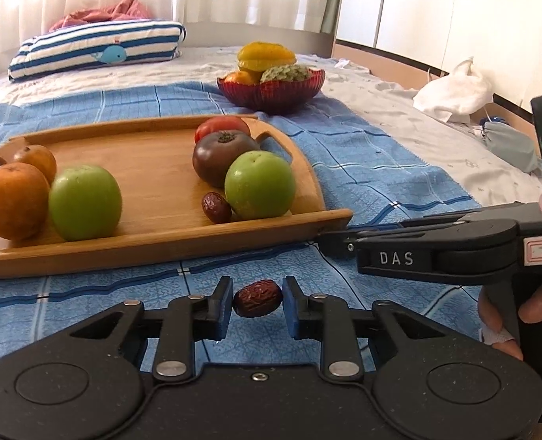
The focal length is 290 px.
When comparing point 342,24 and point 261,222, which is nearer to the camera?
point 261,222

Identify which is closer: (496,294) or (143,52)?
(496,294)

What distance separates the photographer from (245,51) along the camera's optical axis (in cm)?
51.6

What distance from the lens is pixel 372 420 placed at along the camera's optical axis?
4.5 cm

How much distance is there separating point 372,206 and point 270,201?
0.12 m

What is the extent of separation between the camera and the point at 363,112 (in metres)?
0.60

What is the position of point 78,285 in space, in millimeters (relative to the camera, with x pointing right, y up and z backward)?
(-135, -47, -172)

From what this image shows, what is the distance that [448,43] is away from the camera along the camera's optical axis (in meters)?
0.83

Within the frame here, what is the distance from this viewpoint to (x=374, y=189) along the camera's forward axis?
305 mm

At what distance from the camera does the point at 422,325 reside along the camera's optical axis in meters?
0.08

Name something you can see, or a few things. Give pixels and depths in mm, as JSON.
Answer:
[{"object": "red date", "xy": [257, 304], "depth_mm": 138}, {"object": "wooden tray", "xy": [157, 240], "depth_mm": 190}, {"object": "dark tomato", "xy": [221, 157], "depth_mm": 260}, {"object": "red bowl", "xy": [271, 92], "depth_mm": 484}, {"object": "white bag", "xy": [454, 94], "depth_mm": 722}, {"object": "striped pillow", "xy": [98, 49], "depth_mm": 778}]

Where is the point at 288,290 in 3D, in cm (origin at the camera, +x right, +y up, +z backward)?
(0.8, -3.1, -12.5)

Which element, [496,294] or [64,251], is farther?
[64,251]

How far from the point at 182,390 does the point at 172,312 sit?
3.7cm

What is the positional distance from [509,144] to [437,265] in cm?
72.5

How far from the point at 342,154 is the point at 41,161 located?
361 millimetres

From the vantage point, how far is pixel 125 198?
249 mm

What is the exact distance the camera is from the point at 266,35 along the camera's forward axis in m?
1.48
